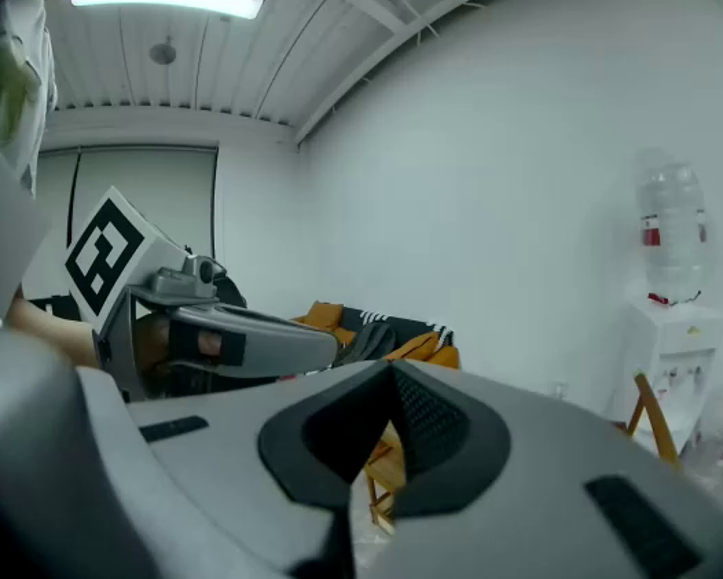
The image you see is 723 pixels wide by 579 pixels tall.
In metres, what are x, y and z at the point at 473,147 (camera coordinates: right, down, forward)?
(0.592, -0.759, 0.848)

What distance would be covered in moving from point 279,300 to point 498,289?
2.272 m

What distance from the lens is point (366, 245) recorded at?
5.560ft

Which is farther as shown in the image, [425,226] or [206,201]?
[206,201]

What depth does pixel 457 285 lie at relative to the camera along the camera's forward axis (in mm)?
1096

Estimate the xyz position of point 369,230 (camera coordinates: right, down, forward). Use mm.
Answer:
(57, -485, 1645)

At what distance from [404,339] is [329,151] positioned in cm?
208.7

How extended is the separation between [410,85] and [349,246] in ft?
4.743

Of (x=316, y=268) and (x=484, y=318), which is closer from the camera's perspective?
(x=484, y=318)

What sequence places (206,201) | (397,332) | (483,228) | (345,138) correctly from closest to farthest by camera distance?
1. (483,228)
2. (397,332)
3. (345,138)
4. (206,201)

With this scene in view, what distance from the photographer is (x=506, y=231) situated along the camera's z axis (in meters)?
0.819

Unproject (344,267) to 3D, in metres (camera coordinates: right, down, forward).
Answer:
(-0.170, -0.213, 2.016)

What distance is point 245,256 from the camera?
2.251 m

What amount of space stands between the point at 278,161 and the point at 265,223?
894 millimetres

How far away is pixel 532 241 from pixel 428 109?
1081mm

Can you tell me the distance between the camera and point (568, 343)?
0.656 m

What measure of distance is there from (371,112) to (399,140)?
0.539 m

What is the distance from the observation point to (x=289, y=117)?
217.8 cm

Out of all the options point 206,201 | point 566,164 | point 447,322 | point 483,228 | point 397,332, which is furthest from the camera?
point 206,201

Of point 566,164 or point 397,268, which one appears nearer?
point 566,164

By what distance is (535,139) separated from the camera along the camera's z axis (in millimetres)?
590

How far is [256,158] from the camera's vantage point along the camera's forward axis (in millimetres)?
2238

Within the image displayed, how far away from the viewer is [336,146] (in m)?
1.903
